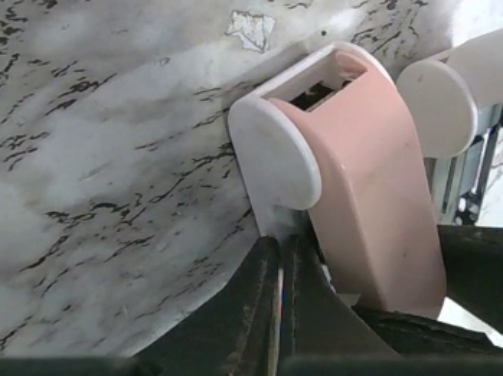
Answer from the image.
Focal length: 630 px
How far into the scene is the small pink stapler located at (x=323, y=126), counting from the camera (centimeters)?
11.4 centimeters
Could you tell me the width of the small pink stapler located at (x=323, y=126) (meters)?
0.040 meters
